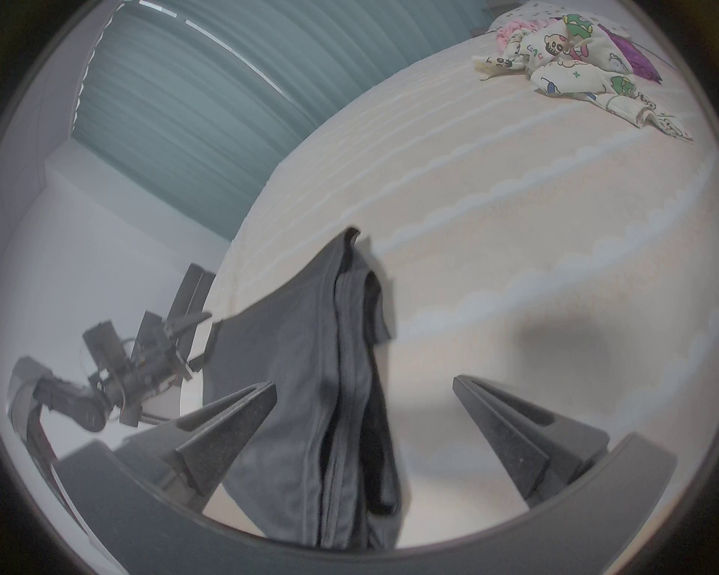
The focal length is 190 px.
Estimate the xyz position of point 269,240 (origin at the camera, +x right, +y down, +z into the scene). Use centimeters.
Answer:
(-18.3, -9.6, 36.8)

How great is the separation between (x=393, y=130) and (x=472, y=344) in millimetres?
335

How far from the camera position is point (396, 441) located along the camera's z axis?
3.41 inches

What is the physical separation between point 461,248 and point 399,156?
17.2cm

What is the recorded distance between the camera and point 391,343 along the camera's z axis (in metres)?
0.117

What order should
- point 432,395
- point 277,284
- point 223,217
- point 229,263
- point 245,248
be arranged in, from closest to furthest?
point 432,395 < point 277,284 < point 245,248 < point 229,263 < point 223,217

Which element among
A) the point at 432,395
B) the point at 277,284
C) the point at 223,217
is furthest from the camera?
the point at 223,217

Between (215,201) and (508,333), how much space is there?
2.347 metres

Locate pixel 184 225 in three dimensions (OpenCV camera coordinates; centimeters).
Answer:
(-187.6, -66.7, 159.1)

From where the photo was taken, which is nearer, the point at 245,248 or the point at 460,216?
the point at 460,216

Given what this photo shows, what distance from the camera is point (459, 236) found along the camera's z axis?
0.119 meters

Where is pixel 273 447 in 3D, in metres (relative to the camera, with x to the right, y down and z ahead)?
(-0.073, 0.137, 0.129)

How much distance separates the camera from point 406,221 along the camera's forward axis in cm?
15.6

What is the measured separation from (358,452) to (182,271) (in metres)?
2.551

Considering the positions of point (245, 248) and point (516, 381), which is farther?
point (245, 248)

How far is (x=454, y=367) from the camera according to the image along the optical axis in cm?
8.9

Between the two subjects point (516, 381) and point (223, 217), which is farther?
point (223, 217)

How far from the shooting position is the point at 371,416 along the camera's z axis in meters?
0.096

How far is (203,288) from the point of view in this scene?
1665 mm

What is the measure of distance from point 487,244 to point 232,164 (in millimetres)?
2012

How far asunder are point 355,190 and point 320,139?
0.597 m

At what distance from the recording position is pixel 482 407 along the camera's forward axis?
6.1cm

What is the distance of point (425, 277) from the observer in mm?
122
